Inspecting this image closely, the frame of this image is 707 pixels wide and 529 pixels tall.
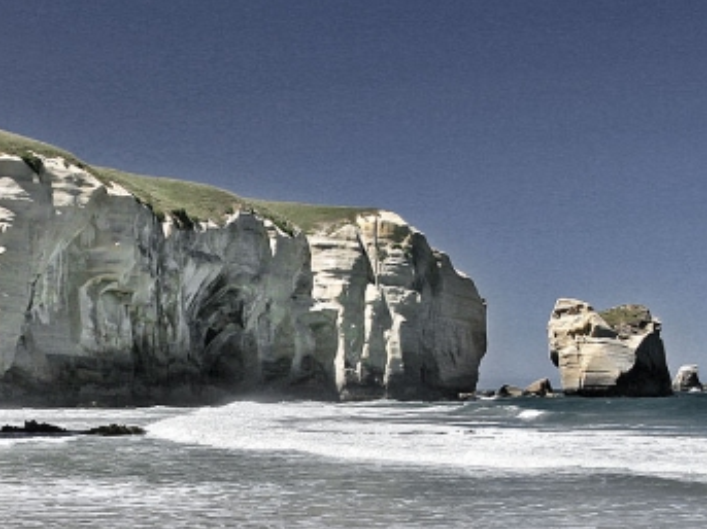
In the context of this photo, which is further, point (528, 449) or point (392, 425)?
point (392, 425)

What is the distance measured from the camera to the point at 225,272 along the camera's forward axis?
5857 centimetres

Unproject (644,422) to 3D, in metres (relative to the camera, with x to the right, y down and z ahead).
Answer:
(10.68, 6.05, 45.39)

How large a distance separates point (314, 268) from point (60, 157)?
73.6 ft

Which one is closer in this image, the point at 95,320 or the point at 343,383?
the point at 95,320

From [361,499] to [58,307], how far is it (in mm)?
35033

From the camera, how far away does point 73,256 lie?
46.6m

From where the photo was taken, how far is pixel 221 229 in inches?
2246

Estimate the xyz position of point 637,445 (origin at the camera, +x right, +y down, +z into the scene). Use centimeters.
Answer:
(561, 370, 2429)

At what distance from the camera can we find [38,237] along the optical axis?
4233 cm

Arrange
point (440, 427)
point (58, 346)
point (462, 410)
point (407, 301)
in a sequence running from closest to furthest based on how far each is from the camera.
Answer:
point (440, 427) → point (58, 346) → point (462, 410) → point (407, 301)

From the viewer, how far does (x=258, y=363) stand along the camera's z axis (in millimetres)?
61987

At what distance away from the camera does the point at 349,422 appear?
37794mm

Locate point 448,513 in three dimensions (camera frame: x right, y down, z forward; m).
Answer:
(0.96, 2.60, 12.04)

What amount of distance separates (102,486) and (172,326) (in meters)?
40.2

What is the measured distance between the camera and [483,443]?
76.9ft

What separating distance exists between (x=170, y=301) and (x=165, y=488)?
39876mm

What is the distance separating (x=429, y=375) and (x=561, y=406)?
30.1ft

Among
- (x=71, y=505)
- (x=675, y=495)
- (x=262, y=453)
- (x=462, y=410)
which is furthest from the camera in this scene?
(x=462, y=410)

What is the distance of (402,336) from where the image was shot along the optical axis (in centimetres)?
6946

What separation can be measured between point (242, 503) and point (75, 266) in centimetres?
3569

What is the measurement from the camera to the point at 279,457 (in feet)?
68.0

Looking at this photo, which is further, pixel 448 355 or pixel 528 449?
pixel 448 355
